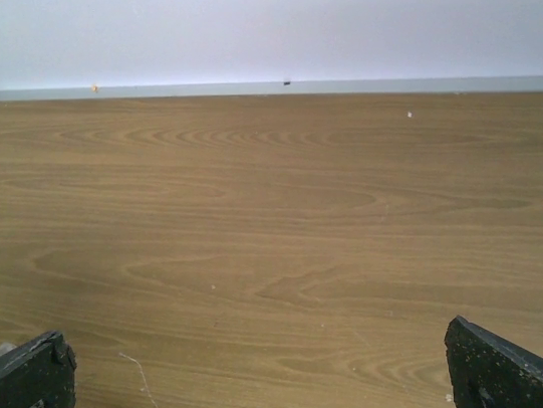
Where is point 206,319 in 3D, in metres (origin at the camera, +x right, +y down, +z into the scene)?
(-0.060, 0.105, 0.355)

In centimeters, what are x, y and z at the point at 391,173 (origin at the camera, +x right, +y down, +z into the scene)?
(12.1, -3.1, 40.2)

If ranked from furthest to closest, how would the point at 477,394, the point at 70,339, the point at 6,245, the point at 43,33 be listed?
1. the point at 43,33
2. the point at 6,245
3. the point at 70,339
4. the point at 477,394

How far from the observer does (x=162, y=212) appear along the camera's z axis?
1.363 ft

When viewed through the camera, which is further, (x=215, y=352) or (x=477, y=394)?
(x=215, y=352)

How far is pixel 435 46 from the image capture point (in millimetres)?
436

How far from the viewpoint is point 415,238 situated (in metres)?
0.367

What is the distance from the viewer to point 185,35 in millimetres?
456

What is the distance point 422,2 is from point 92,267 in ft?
1.387

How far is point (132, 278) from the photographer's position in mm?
383

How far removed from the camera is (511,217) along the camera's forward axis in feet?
1.195

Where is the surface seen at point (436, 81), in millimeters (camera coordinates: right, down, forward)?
(193, -143, 469)

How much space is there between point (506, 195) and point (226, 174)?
0.277 meters

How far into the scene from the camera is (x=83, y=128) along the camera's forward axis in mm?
491

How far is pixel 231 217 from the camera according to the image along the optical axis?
402mm

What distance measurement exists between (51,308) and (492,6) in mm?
524

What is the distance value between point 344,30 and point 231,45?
0.131 m

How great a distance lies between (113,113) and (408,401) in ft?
1.485

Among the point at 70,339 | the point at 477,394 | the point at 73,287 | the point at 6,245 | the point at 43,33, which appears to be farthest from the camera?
the point at 43,33

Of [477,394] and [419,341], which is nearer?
[477,394]

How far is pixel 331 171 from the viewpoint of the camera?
0.413m

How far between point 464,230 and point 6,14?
555 millimetres

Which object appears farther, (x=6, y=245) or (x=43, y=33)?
(x=43, y=33)
